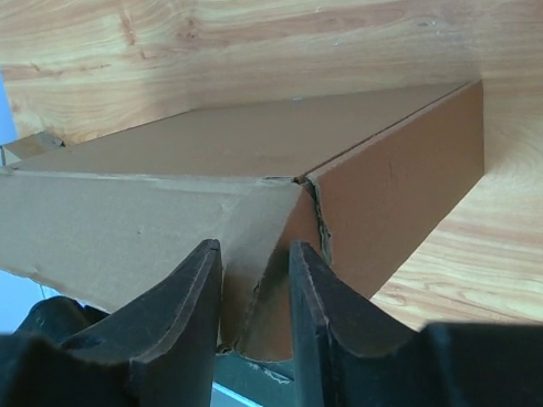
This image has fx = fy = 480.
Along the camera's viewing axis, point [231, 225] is 158 millimetres out.
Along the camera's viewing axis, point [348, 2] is 316 millimetres out.
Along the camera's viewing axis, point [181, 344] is 78 millimetres out.
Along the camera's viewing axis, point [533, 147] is 278 millimetres out.
